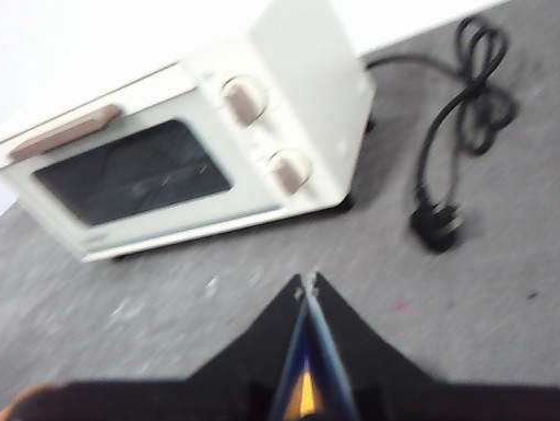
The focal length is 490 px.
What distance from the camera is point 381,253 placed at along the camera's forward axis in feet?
1.335

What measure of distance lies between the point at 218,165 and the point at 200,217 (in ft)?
0.259

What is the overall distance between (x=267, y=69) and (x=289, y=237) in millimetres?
181

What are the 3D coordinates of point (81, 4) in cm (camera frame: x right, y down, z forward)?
(-33.2, -34.5, 83.7)

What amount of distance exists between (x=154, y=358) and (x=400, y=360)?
0.404 meters

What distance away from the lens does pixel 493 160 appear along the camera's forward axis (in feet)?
1.386

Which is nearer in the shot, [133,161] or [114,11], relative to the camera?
[133,161]

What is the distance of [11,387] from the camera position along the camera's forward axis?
53.8 cm

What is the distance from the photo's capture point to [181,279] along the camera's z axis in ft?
1.738

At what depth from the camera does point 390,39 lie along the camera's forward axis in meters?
0.752

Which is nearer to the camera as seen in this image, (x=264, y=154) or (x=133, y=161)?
(x=264, y=154)

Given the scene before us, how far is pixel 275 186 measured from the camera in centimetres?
44.3

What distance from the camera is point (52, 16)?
2.846ft

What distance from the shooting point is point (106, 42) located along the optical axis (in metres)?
0.875

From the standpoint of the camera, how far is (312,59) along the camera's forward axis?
0.437m

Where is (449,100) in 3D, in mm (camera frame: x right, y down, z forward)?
(188, -123, 535)

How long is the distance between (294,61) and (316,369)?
0.339 meters

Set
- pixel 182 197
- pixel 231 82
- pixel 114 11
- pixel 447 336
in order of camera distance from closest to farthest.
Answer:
pixel 447 336 → pixel 231 82 → pixel 182 197 → pixel 114 11

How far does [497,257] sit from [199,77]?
10.23 inches

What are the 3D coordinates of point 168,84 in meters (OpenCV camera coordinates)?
(-0.089, -0.101, 0.398)

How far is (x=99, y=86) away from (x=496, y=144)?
1.161 ft

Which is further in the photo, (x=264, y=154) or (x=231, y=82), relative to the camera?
(x=264, y=154)

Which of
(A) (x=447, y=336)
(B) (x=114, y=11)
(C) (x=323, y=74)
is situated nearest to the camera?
(A) (x=447, y=336)
